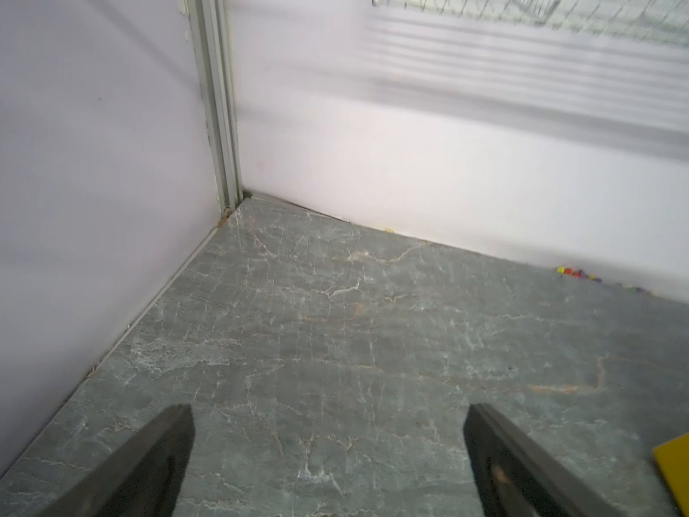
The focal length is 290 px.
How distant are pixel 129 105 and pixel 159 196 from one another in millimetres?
93

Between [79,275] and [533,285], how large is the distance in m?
0.524

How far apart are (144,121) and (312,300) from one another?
253 millimetres

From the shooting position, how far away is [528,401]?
0.296m

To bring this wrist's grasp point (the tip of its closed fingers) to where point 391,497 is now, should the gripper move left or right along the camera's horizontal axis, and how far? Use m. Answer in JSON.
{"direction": "right", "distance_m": 0.041}

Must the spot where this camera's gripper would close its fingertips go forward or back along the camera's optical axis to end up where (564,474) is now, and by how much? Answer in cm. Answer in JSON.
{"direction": "back", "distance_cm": 2.7}

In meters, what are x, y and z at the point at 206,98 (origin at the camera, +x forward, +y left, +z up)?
(0.365, 0.181, 0.197)

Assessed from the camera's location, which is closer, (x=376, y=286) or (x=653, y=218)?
(x=376, y=286)

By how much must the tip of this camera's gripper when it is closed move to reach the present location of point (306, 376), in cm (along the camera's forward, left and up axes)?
(18.4, 3.0, -5.7)

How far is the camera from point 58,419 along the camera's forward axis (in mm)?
224

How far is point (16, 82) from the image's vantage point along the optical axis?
0.178m

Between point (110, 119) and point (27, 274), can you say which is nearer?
point (27, 274)

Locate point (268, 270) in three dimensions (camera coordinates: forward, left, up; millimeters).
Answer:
(367, 99, -14)

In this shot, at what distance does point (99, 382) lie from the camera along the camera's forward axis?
0.811 feet

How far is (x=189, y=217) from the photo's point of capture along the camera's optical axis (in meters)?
0.380

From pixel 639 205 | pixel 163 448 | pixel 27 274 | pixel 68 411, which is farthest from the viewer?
pixel 639 205

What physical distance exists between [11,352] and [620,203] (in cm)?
65.7

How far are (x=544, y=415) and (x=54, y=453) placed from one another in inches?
16.47

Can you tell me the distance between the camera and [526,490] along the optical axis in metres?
0.068

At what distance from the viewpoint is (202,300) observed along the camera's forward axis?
32.3cm

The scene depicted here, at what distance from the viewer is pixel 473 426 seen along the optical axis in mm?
91

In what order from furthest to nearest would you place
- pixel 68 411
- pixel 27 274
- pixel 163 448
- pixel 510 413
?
1. pixel 510 413
2. pixel 68 411
3. pixel 27 274
4. pixel 163 448

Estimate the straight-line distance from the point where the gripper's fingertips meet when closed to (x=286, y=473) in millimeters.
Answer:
172

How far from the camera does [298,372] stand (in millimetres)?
281

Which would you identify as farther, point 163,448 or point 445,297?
point 445,297

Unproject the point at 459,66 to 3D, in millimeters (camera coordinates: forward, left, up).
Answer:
(346, -133, 210)

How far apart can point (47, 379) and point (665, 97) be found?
662 mm
